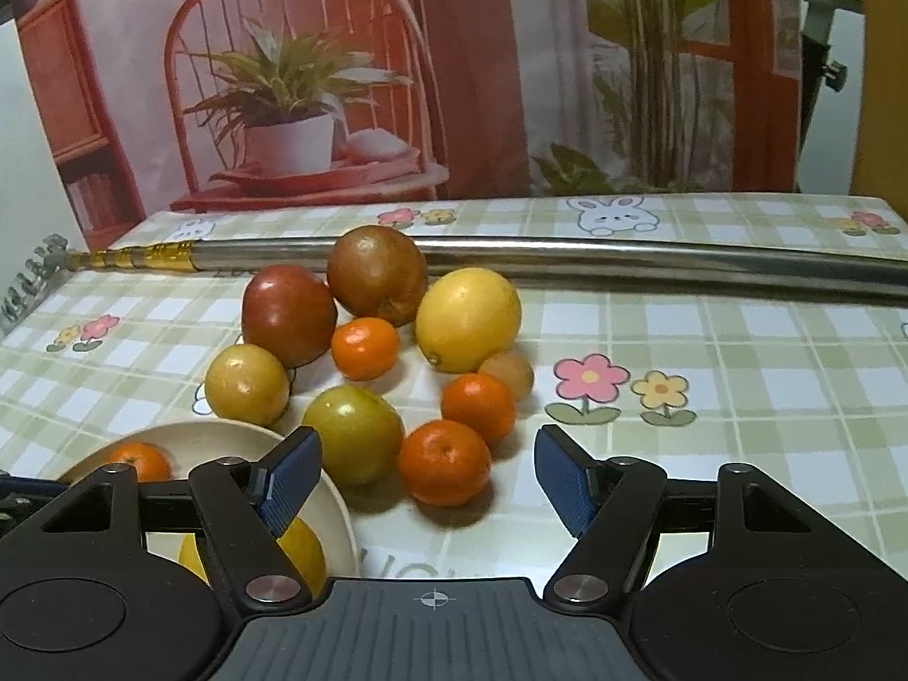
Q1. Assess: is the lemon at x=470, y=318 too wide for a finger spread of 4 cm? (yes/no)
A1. yes

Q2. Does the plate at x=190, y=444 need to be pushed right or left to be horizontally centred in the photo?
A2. right

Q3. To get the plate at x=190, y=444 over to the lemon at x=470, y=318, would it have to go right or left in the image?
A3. right

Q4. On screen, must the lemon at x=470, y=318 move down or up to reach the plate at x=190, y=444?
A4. down

